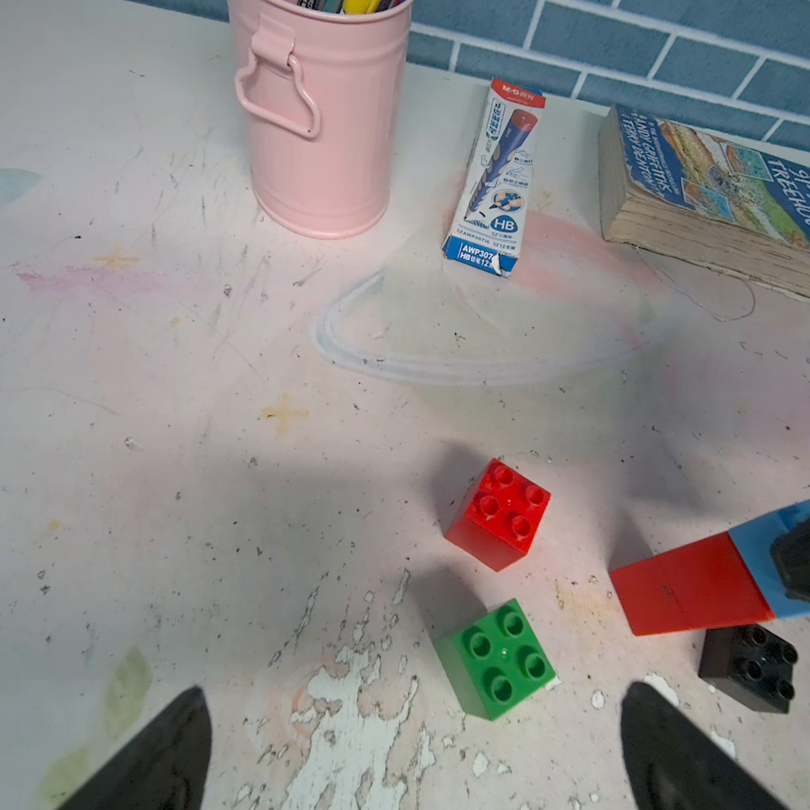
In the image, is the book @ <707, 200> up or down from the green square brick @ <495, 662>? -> Up.
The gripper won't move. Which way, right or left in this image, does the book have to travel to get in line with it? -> Left.
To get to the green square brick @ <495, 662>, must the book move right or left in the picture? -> Left.
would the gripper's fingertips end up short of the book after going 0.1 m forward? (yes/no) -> Yes.
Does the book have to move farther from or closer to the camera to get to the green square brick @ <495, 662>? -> Closer.
